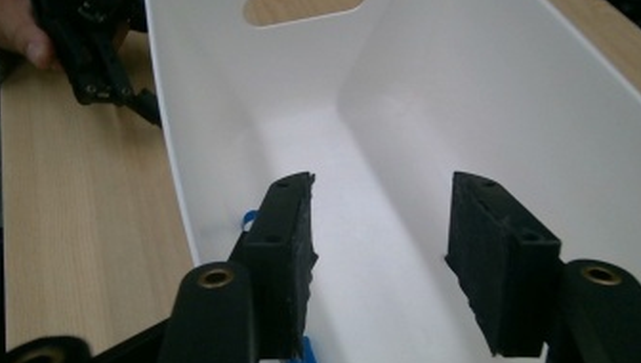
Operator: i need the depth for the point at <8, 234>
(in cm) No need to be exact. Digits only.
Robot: 29
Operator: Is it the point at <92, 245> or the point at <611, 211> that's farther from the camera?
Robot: point at <92, 245>
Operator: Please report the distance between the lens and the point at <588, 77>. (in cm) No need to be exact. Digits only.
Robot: 18
